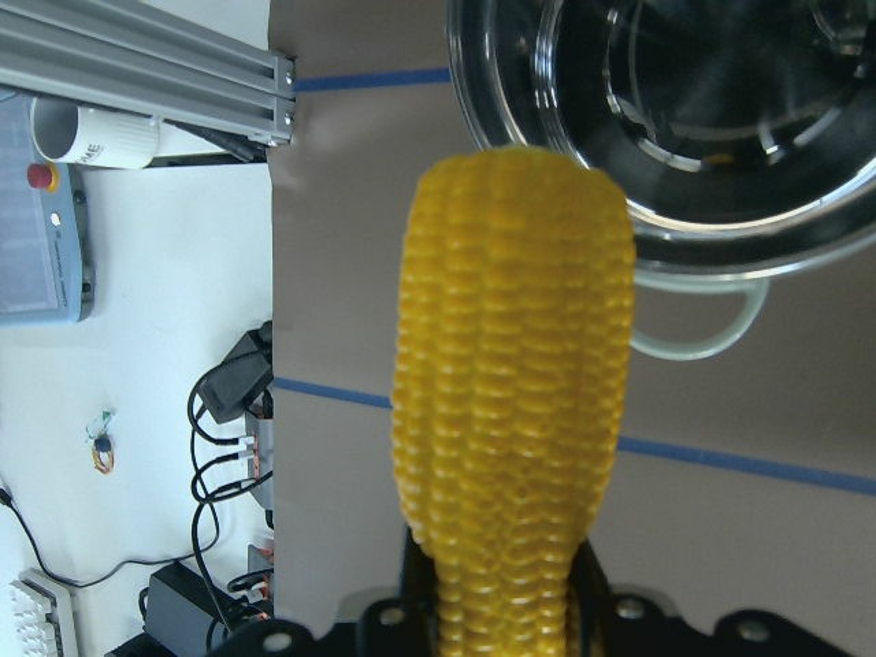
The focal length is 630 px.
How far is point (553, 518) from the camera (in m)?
0.13
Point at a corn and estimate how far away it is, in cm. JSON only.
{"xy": [515, 294], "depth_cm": 12.2}
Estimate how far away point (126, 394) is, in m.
0.76
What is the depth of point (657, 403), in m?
0.40
